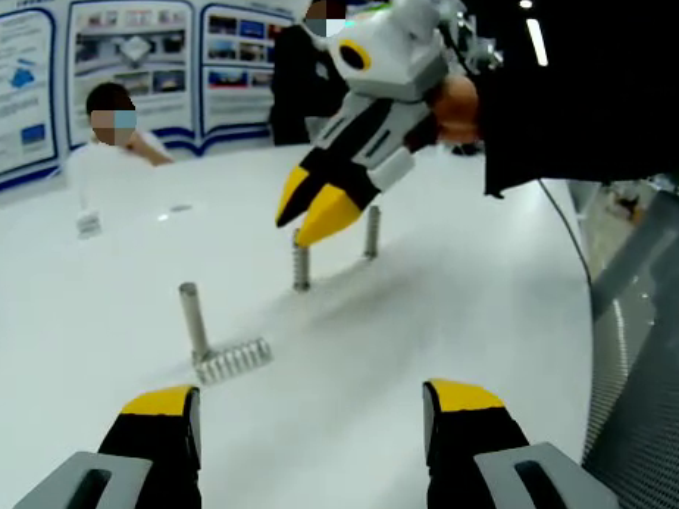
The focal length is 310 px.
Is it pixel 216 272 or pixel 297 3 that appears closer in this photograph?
pixel 216 272

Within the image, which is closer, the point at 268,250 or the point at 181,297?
the point at 181,297

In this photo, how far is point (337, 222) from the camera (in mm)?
211

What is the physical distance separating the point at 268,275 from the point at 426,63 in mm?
237

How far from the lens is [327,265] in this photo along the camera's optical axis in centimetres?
33.2

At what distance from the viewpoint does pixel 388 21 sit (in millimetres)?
157

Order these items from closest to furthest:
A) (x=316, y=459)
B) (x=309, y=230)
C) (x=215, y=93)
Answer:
(x=316, y=459), (x=309, y=230), (x=215, y=93)

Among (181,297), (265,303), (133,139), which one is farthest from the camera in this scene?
(133,139)

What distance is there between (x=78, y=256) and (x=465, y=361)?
44.9 centimetres

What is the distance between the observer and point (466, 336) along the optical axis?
234mm

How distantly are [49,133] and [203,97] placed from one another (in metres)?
1.184

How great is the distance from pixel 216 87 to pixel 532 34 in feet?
12.748

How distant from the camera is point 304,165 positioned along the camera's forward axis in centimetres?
23.0

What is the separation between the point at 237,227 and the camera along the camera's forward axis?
418 millimetres

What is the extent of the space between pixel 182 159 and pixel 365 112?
2.244 meters

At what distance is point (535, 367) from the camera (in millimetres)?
197

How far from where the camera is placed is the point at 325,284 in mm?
296

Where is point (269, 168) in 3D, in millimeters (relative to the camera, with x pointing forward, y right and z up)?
(815, -189, 236)

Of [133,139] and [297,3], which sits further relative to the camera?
[297,3]

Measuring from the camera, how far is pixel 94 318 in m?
0.210

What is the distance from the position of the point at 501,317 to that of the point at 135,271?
37.6cm

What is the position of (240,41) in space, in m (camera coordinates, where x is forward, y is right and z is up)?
(1.979, -0.751, 1.702)

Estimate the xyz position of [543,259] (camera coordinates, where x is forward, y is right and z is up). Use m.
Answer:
(0.372, 0.288, -0.010)
